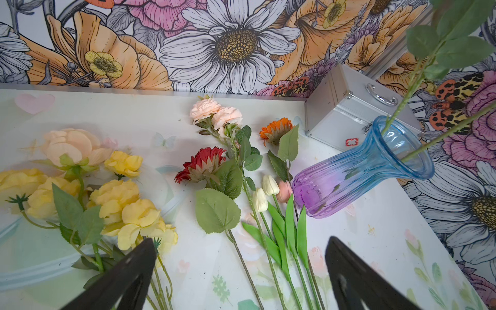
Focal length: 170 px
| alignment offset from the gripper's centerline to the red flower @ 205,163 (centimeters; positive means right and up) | [-6, -7] |
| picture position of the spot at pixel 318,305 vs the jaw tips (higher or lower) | lower |
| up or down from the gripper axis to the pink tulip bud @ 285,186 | down |
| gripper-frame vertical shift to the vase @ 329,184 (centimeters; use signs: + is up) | -11 |
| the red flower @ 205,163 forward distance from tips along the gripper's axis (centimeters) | 20 |
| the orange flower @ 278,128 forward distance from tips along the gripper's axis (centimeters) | 33 |
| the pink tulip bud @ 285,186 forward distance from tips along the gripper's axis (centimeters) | 24 |
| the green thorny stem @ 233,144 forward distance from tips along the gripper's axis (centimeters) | 28 |
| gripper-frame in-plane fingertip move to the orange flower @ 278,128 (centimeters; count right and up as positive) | [8, -6] |
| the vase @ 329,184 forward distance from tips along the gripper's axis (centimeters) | 20 |
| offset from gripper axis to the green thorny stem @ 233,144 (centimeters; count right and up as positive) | [-2, -7] |
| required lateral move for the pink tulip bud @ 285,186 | right |
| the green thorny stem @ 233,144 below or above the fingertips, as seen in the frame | above |
